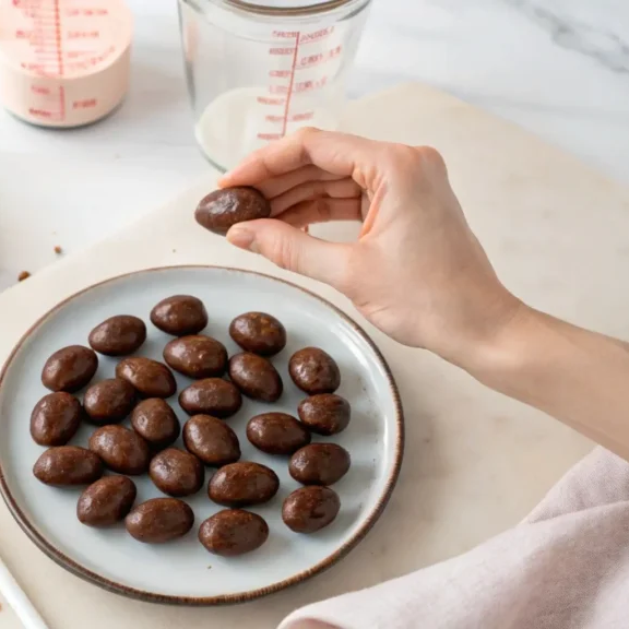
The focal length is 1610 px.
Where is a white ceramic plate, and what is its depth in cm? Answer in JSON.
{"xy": [188, 555], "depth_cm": 69.9}
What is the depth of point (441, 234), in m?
0.668
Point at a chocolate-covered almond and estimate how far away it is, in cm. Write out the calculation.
Location: (232, 209)
Edge pixels: (196, 216), (268, 200)
Span in the image = √((268 − 196)² + (216 − 200)²) = 74 px
True span ≈ 3.5 cm
Distance from the camera = focal length × true span ÷ span in the image = 1610 × 3.5 ÷ 74 = 76.1 cm
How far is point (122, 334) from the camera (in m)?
0.756
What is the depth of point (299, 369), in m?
0.741
